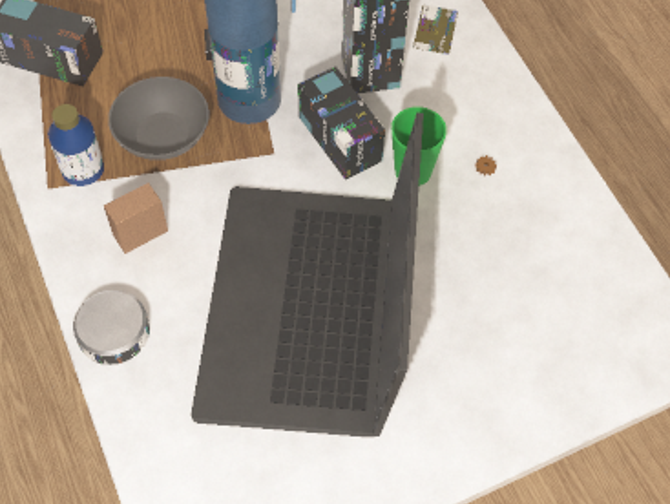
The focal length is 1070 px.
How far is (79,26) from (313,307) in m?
0.505

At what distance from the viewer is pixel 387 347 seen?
3.922ft

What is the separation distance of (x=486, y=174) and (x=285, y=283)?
31.5 centimetres

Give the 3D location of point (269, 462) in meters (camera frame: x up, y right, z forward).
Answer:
(-0.238, -0.074, 1.231)

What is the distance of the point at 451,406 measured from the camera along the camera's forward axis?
126.5 cm

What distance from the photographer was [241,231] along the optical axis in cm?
136.4

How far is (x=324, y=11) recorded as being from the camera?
1.561 meters

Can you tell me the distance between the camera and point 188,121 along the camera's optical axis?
1.451 m

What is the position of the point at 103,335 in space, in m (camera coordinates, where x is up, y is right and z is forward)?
(-0.096, -0.269, 1.267)

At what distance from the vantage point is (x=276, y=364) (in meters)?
1.275

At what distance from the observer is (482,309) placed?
1.327 m

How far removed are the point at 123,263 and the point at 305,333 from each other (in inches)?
9.84

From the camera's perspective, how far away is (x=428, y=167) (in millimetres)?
1370

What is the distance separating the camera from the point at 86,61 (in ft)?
4.823

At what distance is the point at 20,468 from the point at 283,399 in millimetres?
919

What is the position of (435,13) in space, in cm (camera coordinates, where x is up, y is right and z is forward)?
(35.3, 14.8, 156.2)
